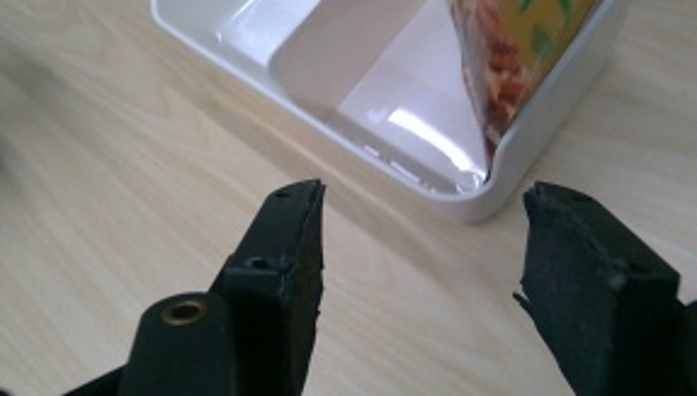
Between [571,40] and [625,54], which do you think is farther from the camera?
[625,54]

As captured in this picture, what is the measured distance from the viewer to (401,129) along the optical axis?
0.276m

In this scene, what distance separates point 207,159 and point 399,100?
11.7cm

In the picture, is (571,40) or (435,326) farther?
(435,326)

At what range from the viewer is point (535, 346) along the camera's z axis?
222 mm

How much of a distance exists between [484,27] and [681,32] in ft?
0.446

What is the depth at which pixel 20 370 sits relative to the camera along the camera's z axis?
0.297m

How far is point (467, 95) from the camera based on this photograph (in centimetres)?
27.2

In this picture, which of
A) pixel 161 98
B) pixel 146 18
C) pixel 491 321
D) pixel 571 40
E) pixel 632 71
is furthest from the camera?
pixel 146 18

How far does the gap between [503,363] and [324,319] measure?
8.4 cm

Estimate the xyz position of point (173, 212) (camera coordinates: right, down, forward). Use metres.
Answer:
(-0.099, 0.008, 0.304)

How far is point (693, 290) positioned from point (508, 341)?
78 mm

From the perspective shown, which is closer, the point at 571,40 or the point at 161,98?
the point at 571,40

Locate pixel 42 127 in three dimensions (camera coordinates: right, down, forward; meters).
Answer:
(-0.206, -0.048, 0.364)

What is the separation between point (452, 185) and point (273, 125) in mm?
112

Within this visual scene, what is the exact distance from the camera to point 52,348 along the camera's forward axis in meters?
0.296

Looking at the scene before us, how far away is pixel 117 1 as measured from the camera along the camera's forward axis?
38.9 centimetres

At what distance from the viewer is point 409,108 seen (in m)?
0.279

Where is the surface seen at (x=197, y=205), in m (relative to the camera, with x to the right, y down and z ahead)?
(-0.084, 0.004, 0.301)

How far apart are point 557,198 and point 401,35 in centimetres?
22.5

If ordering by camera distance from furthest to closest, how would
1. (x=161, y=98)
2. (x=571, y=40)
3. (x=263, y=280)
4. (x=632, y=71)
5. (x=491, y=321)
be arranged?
1. (x=161, y=98)
2. (x=632, y=71)
3. (x=491, y=321)
4. (x=571, y=40)
5. (x=263, y=280)

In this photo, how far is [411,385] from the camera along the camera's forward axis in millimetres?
232

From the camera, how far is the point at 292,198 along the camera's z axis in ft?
0.318
